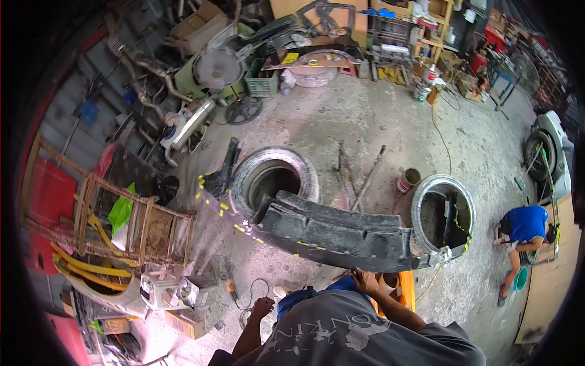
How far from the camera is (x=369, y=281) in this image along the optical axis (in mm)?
566

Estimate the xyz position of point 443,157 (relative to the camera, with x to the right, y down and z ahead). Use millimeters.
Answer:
(1523, -263, 1563)

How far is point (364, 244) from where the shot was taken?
930mm

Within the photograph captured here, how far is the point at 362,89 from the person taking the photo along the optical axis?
6.634 ft

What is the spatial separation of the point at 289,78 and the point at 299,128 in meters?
0.704

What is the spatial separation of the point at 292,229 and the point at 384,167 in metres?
1.082

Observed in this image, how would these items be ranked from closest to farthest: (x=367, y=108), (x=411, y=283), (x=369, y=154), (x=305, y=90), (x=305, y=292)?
1. (x=305, y=292)
2. (x=411, y=283)
3. (x=369, y=154)
4. (x=367, y=108)
5. (x=305, y=90)

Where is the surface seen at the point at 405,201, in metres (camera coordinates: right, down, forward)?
(0.720, 0.131, 1.143)

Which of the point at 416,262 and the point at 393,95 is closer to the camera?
the point at 416,262

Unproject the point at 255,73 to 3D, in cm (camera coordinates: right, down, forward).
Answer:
(-59.9, -140.8, 207.9)

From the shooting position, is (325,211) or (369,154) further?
(369,154)

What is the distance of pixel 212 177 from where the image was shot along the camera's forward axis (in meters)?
1.129

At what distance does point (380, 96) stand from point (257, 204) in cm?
186.9

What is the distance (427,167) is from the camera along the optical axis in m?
1.536

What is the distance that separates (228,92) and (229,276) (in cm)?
216.2

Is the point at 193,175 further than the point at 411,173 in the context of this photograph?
Yes

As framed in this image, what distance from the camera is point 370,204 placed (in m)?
1.503

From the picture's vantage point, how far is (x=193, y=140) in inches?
79.53

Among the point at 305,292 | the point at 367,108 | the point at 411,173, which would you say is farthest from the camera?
the point at 367,108

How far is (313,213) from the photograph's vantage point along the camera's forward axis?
104.5 centimetres

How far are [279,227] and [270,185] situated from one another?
2.692 feet

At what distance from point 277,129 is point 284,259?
1.306 m

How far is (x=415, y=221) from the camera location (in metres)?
0.957
